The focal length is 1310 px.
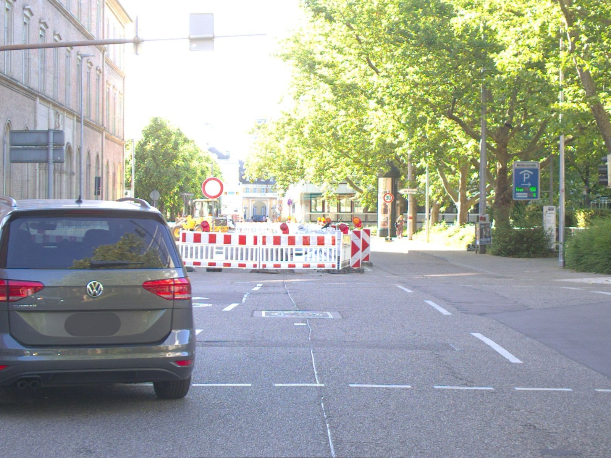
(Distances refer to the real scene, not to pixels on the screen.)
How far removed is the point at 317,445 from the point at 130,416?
187cm

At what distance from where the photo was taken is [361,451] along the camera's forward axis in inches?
329

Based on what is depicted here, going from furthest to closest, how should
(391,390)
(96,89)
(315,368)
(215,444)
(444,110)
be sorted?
(96,89)
(444,110)
(315,368)
(391,390)
(215,444)

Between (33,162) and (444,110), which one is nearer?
(33,162)

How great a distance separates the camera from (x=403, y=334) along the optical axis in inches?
633

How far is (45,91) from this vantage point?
1894 inches

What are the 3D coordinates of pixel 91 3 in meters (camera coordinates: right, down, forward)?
(-10.00, -10.45, 60.84)

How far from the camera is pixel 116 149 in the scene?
225 ft

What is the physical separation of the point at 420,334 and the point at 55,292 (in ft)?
25.5

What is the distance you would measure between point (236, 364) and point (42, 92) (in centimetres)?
3661

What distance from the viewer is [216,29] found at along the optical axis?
30.3m

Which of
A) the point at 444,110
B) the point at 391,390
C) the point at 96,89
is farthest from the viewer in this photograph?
the point at 96,89

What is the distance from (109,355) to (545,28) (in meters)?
25.5

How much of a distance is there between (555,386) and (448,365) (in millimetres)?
1631

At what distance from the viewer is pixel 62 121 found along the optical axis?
5205 centimetres

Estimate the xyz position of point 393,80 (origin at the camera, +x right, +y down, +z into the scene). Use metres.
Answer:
(3.77, -6.32, 56.16)

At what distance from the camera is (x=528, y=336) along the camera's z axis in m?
16.5

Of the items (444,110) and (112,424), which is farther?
(444,110)

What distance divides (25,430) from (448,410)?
3.24m

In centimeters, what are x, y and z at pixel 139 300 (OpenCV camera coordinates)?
(-118, 50, 928)

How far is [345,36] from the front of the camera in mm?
54367

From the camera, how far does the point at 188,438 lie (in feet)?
28.6

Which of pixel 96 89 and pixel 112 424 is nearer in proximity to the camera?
pixel 112 424
